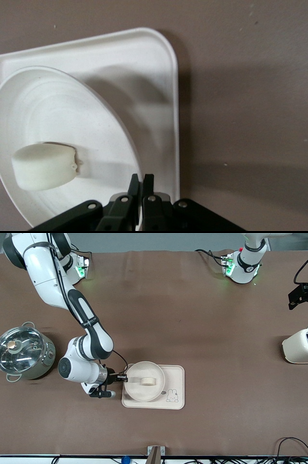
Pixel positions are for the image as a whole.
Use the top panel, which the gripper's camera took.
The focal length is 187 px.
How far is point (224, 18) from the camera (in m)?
0.141
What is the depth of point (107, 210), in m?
0.113
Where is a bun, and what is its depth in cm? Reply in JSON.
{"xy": [43, 166], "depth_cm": 17.6}
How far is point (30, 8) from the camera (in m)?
0.242
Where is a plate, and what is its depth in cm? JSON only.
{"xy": [58, 106], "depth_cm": 19.2}
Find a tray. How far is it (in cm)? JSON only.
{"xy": [144, 72], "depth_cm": 18.1}
